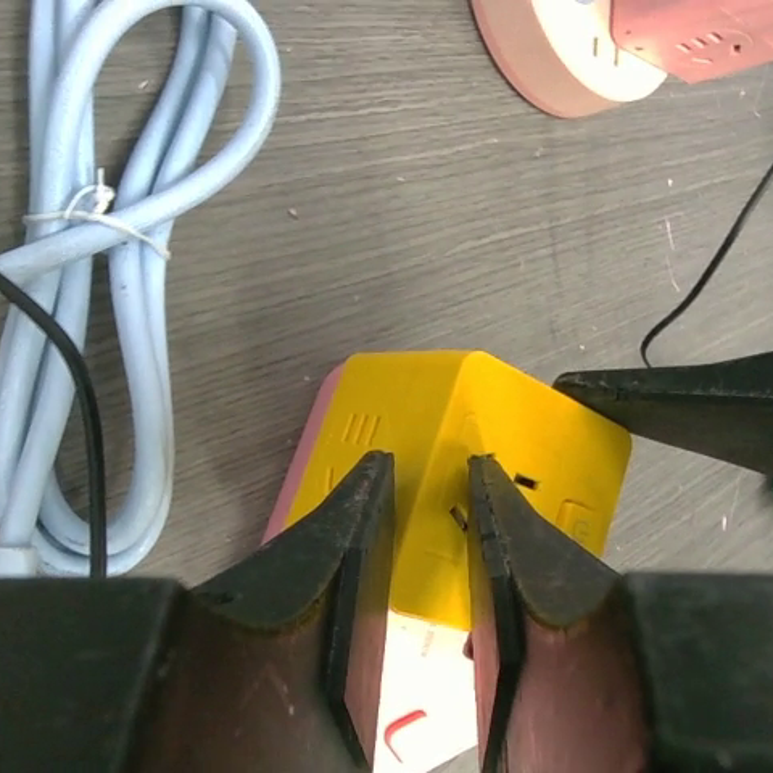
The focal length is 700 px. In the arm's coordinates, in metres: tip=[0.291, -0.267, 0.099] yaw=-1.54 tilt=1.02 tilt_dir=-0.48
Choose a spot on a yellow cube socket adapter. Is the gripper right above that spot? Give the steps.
Yellow cube socket adapter: pixel (434, 406)
Spot straight below the gripper: (424, 474)
Gap right in the image ~ 0.002 m
Gap up in the image ~ 0.014 m
Image right, in the arm's axes = (cos(yaw), sin(yaw)) = (cos(-1.54), sin(-1.54)) = (0.031, -1.000)
Image up, in the arm's axes = (-sin(yaw), cos(yaw)) = (1.000, 0.031)
Move = gap right * image right + gap up * image up = 0.002 * (0.031, -1.000) + 0.014 * (1.000, 0.031) = (0.014, -0.002) m
Goal = tip + move = (0.291, -0.267) + (0.014, -0.002) = (0.305, -0.269) m
Length of the move = sqrt(0.014**2 + (-0.002)**2) = 0.014 m
Lined up (within 0.02 m)? 0.014 < 0.02, so yes
